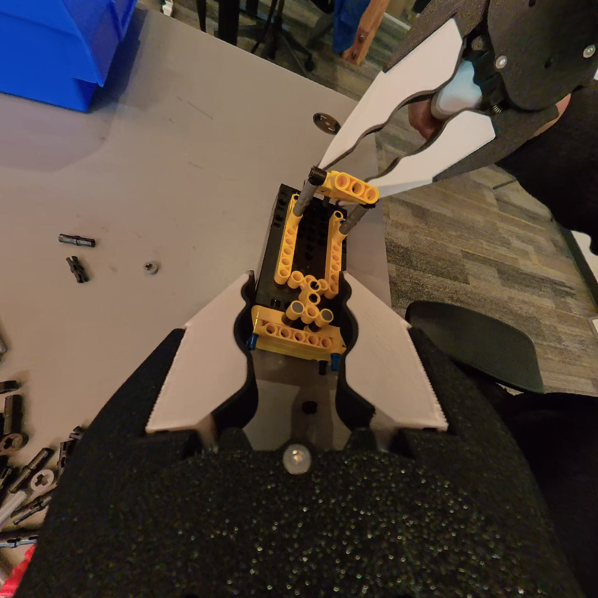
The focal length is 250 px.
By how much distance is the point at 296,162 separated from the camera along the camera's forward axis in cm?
24.3

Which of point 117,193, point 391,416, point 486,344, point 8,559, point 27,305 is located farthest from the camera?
point 486,344

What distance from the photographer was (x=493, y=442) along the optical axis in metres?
0.059

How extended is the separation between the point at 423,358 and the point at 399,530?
1.91 inches

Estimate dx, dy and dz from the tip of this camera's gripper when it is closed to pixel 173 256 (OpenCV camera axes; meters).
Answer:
(-0.083, -0.014, 0.013)

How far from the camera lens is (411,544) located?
0.135 feet

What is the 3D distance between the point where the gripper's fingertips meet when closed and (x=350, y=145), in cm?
9.4

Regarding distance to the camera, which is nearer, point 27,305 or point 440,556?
point 440,556

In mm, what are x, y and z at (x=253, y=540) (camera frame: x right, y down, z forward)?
(-7, 40, 41)

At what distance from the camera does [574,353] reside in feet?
4.906

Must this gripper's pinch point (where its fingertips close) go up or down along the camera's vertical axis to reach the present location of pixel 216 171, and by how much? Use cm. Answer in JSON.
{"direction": "up", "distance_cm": 9.0}

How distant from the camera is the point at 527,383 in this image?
356 mm

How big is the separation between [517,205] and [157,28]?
2673 mm

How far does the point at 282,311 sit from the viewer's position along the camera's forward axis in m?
0.140

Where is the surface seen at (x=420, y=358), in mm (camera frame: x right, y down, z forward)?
(39, 19, 80)

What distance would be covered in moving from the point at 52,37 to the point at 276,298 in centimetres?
19.7

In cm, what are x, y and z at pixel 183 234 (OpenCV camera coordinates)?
(-8.0, -4.5, 17.4)

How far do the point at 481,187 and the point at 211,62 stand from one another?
2.358 meters

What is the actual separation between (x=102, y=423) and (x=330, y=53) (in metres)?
2.768

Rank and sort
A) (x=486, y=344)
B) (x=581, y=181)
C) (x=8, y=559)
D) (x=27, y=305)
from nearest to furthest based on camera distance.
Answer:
(x=8, y=559) → (x=27, y=305) → (x=581, y=181) → (x=486, y=344)

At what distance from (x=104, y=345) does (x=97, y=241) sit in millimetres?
66

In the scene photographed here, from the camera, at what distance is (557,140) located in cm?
20.3

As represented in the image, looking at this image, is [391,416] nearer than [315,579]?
No

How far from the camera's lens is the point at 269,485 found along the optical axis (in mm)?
48

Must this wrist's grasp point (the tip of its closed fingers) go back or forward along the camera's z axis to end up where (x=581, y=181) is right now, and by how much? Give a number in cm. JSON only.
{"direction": "forward", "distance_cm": 6.2}

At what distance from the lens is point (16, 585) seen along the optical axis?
90mm

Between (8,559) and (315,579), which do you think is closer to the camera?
(315,579)
